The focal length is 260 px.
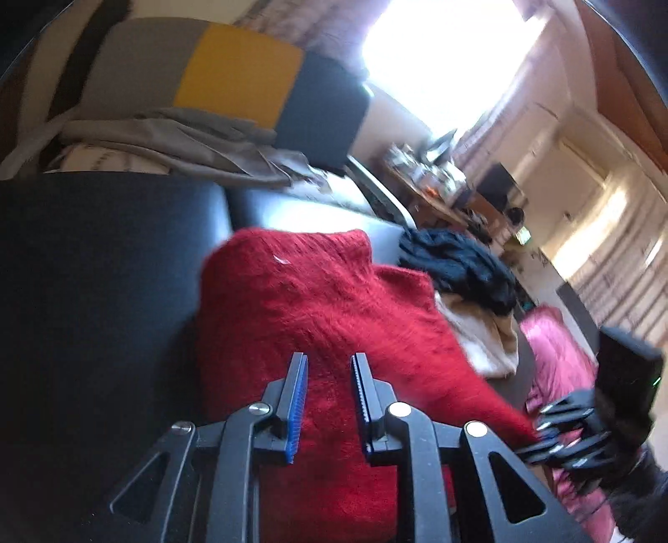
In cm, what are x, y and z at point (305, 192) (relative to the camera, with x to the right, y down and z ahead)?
(-7.0, -29.5, 73.7)

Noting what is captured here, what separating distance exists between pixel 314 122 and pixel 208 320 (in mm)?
938

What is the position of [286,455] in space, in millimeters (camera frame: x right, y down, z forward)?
(-12, 47, 62)

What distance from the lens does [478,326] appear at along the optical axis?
0.41m

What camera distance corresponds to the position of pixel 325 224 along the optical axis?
451mm

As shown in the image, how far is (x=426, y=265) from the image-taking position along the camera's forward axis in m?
0.46

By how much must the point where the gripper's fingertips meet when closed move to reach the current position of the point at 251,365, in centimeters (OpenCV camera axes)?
(-4.3, 0.7, 0.3)

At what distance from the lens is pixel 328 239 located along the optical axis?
0.21 m

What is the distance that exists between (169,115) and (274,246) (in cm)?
73.1

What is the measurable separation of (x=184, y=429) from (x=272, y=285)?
0.355 ft

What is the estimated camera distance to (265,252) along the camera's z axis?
0.564 feet

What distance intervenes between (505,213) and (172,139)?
2.75 m

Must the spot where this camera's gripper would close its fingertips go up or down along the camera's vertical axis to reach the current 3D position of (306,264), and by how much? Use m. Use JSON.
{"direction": "up", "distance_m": 0.053}

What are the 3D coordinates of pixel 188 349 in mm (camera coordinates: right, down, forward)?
(-116, 49, 187)

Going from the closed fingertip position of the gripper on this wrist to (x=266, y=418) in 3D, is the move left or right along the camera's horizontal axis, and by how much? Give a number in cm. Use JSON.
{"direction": "left", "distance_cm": 1.9}

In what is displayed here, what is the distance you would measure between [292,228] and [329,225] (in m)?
0.09

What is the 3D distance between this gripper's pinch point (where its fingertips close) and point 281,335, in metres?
0.03

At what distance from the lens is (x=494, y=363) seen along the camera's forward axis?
373mm

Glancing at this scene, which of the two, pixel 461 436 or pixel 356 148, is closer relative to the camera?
pixel 461 436

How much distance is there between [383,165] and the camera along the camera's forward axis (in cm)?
134.6

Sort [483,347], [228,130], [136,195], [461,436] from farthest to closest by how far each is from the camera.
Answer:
1. [228,130]
2. [483,347]
3. [136,195]
4. [461,436]

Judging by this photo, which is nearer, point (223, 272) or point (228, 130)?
point (223, 272)

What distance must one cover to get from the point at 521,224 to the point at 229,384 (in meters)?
2.86

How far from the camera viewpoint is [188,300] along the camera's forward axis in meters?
0.22

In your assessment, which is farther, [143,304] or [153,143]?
[153,143]

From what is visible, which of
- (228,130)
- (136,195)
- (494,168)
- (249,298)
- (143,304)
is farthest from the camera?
(494,168)

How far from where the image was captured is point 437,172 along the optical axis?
132.3 cm
